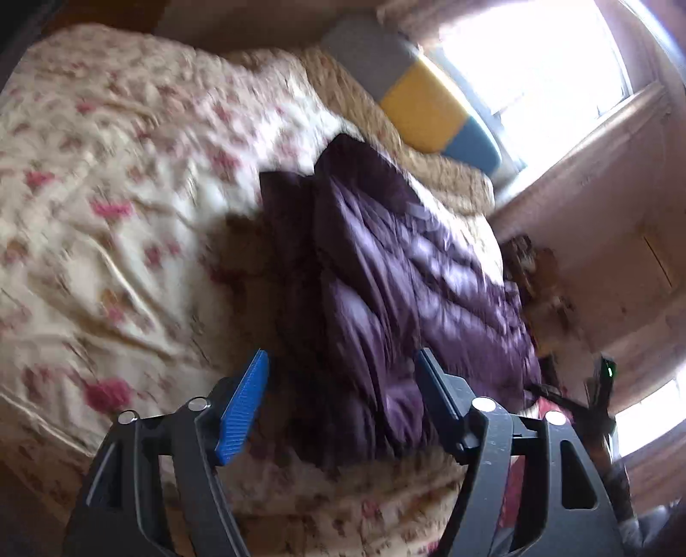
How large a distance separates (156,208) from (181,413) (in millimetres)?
151

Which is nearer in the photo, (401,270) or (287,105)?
(401,270)

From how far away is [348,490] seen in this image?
0.503ft

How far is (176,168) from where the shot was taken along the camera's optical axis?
6.76 inches

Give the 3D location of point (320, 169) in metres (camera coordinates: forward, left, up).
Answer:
(0.179, 0.016, 0.085)

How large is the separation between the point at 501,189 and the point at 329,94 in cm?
128.2

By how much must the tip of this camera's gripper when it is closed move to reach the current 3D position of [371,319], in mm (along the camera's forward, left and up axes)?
(9, -15, 17)

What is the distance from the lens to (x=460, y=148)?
109.7cm

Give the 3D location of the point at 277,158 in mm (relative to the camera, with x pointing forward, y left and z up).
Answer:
(274, 77, 147)

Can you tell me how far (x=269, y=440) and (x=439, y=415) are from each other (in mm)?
106

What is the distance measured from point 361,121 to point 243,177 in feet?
3.027

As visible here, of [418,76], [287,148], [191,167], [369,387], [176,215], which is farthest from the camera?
[418,76]

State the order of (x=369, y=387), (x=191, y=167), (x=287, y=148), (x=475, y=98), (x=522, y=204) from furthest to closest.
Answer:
1. (x=522, y=204)
2. (x=475, y=98)
3. (x=287, y=148)
4. (x=191, y=167)
5. (x=369, y=387)

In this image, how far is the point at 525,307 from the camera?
171.0 centimetres

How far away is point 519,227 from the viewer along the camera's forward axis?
58.43 inches

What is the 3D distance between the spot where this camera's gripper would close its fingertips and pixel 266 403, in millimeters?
60

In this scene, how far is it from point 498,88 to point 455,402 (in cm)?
180.9

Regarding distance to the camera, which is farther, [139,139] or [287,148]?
[287,148]

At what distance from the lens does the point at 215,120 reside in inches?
8.97

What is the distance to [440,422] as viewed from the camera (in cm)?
7.9

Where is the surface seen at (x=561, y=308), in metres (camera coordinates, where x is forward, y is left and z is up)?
(1.825, -2.013, -0.209)

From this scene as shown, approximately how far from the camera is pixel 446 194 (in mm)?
1204

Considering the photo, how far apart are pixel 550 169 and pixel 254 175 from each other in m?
1.794

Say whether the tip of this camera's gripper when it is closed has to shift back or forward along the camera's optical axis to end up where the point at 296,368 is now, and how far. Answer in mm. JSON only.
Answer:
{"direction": "forward", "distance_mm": 35}

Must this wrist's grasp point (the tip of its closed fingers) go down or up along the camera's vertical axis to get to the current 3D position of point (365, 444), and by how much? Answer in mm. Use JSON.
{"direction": "down", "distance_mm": 43}

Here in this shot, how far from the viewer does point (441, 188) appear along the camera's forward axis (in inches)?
47.63
